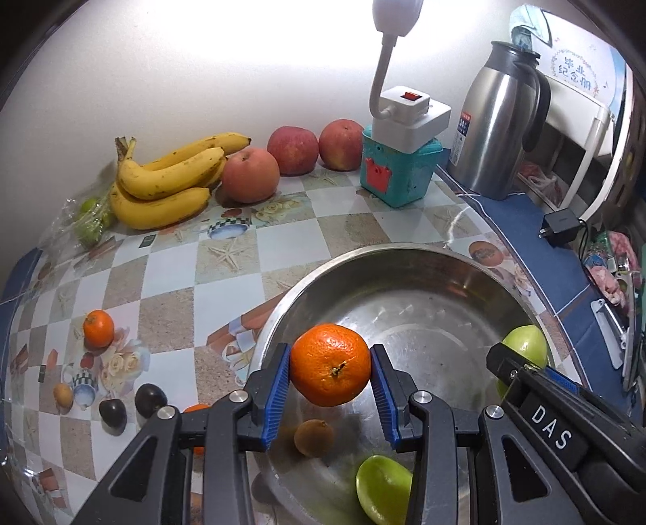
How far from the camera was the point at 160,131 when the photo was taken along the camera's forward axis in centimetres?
27.7

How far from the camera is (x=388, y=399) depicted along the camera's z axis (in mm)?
79

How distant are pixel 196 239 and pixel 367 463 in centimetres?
26.4

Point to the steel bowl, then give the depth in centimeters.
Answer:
(363, 259), 19.5 centimeters

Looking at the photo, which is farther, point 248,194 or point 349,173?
point 349,173

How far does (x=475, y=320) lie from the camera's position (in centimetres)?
19.4

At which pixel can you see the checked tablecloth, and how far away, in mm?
[170, 279], 215 mm

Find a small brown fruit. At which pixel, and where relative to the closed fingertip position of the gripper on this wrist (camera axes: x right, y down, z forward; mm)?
(314,437), offset (-7, 56, -4)

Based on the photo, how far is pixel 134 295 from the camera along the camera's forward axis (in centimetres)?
20.3

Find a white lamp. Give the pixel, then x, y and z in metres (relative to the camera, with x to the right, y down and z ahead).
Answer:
(408, 109), at (0.071, -0.154, 0.170)

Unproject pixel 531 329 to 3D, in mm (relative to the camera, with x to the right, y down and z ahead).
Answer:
(137, 30, 122)

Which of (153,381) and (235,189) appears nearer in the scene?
(153,381)

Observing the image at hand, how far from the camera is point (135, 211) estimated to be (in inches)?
9.54

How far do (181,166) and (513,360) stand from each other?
363mm

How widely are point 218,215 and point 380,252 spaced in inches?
7.90

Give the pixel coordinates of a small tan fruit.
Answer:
(63, 396)

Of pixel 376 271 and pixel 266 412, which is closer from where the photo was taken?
pixel 266 412

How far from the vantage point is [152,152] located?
11.68 inches

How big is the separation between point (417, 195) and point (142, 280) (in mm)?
341

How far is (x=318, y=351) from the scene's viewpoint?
0.341 ft

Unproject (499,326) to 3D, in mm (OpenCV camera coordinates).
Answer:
(155, 38, 182)

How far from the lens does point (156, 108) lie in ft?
0.807
